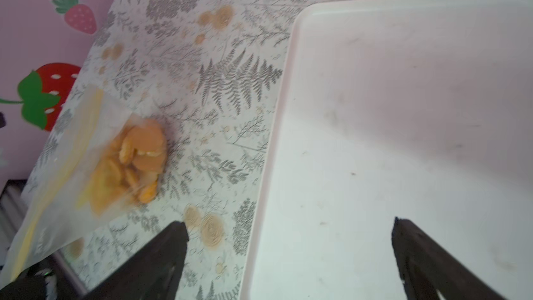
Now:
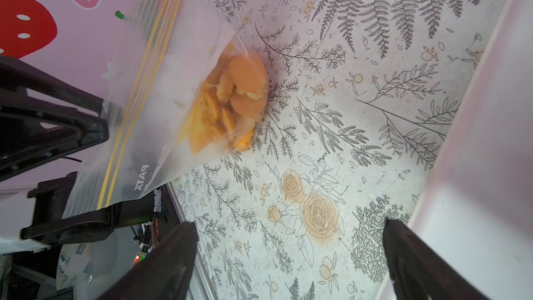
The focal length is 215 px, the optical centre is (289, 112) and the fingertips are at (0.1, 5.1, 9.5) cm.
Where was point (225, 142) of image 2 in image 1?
[129, 197]
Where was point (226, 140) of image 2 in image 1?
[130, 194]
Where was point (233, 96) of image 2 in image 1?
[135, 158]
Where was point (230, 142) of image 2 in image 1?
[135, 196]
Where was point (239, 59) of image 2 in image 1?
[137, 128]
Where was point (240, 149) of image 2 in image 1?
[146, 201]
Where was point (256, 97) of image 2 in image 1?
[156, 154]
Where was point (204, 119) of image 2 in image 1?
[108, 183]
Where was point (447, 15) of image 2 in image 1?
[264, 89]
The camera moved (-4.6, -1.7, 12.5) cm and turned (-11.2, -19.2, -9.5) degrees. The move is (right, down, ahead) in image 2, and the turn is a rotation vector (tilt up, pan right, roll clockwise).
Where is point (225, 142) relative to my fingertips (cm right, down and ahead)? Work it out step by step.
Same point in image 1: (129, 197)
Lens distortion: small, but non-square pixels can throw off triangulation
Estimated depth ~ 24.5 cm
Right of the camera ~ -7.3 cm
Down from the camera ~ 3.2 cm
Offset = (right, down, depth) - fingertips = (-7.3, 3.2, 24.5) - (0.1, 5.1, 9.5) = (-7.4, -1.9, 15.0) cm
Would the fingertips close on that exact spot? no
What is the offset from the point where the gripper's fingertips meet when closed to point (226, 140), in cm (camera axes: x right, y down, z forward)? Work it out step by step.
Same point in image 1: (130, 194)
Lens distortion: small, but non-square pixels can throw off triangulation
Estimated depth ~ 24.4 cm
Right of the camera ~ -7.1 cm
Down from the camera ~ 3.0 cm
Offset = (right, down, depth) - fingertips = (-7.1, 3.0, 24.4) - (0.1, 5.1, 9.5) = (-7.2, -2.1, 14.9) cm
Would the fingertips close on that exact spot? no
